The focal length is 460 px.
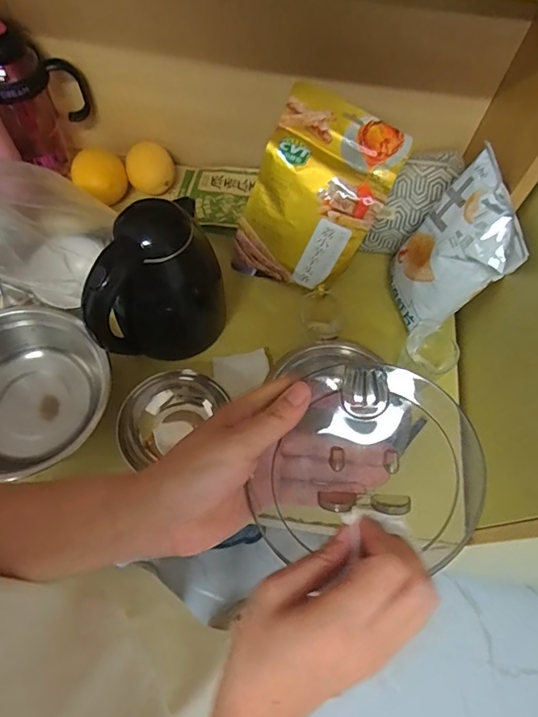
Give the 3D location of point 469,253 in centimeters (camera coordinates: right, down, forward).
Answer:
(24.6, -12.9, 56.5)

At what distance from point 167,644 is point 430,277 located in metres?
0.52

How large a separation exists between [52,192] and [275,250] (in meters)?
0.30

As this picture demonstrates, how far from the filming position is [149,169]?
2.589 feet

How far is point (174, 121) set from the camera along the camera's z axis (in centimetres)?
80.6

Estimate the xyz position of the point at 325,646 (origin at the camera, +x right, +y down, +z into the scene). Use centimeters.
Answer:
(2.8, 14.3, 22.9)

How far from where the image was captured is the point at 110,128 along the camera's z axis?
0.82 metres

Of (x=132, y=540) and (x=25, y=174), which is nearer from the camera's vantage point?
(x=132, y=540)

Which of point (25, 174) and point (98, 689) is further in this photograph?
point (25, 174)

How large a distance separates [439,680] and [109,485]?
4.594 ft

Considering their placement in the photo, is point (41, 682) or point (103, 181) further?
point (103, 181)

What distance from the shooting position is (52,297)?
0.63m

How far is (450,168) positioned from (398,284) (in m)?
0.19

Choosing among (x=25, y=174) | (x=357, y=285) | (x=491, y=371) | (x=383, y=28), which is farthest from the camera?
(x=357, y=285)

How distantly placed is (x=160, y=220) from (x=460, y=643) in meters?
1.38

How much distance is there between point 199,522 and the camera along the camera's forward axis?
265 mm

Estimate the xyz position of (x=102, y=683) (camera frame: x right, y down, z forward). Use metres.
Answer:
(-0.100, 0.194, 0.276)

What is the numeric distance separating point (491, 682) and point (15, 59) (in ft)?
5.63

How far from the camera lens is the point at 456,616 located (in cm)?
131.2

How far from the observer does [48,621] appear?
276mm

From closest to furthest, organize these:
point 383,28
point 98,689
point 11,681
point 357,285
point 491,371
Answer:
point 11,681 < point 98,689 < point 383,28 < point 491,371 < point 357,285

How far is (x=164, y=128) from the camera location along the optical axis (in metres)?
0.82

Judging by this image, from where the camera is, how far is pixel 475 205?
21.89 inches
